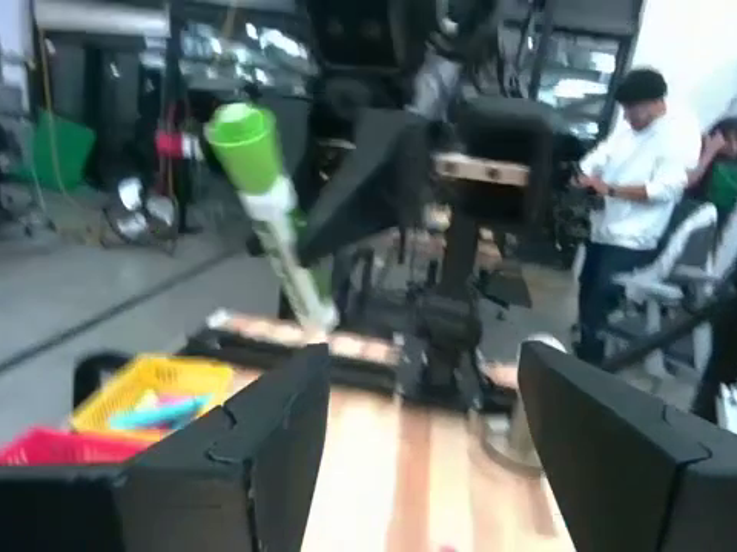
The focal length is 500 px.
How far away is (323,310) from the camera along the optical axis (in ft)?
0.703

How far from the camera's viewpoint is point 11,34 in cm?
433.4

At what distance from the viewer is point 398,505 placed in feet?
1.635

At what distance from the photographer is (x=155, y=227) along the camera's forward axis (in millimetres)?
4298

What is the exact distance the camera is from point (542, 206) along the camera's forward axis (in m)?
0.233

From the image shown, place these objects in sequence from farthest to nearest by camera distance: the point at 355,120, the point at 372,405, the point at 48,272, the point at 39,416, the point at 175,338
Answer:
the point at 48,272, the point at 175,338, the point at 39,416, the point at 372,405, the point at 355,120

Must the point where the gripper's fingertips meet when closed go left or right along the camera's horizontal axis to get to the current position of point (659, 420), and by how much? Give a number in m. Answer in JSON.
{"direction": "right", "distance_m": 0.027}

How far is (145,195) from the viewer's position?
426.5cm

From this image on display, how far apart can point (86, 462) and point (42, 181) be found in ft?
16.136

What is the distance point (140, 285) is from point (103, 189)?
1949 millimetres

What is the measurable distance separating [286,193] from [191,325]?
112.85 inches

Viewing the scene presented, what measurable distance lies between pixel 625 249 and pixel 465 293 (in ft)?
5.698

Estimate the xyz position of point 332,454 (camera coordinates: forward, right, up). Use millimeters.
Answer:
(566, -41, -204)

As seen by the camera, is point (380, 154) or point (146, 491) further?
point (380, 154)

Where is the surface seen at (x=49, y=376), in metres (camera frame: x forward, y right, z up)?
(2.171, -1.376, -0.435)

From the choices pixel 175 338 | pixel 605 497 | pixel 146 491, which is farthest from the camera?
pixel 175 338

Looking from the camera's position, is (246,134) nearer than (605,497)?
No

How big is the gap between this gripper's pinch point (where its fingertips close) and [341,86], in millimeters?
177

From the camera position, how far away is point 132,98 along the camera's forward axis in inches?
181.80

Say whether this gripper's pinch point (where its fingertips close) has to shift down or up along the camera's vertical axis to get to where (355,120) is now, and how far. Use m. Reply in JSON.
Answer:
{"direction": "up", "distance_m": 0.096}

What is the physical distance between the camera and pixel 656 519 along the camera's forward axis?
0.062 metres

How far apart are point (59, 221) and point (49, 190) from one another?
34.6 cm

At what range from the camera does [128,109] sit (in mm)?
4642

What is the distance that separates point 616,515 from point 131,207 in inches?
184.45

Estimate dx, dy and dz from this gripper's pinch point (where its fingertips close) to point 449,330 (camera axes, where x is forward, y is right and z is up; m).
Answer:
(0.561, 0.096, -0.054)

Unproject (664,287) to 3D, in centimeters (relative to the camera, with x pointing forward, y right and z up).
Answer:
(191.7, 116.8, -4.5)

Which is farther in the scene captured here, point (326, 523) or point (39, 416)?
point (39, 416)
